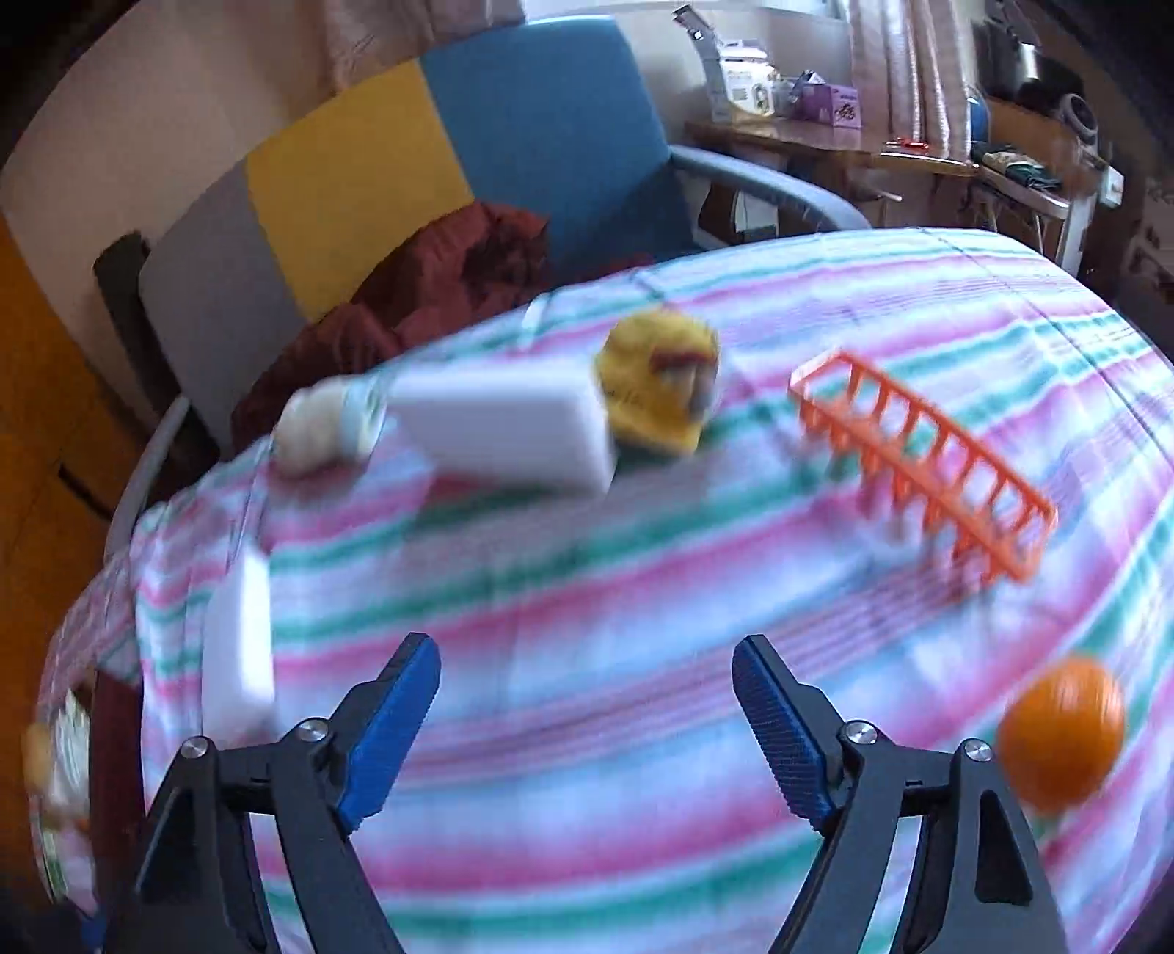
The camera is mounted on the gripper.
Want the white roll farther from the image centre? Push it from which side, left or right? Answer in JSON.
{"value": "right"}
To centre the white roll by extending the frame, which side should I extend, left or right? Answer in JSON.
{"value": "left"}
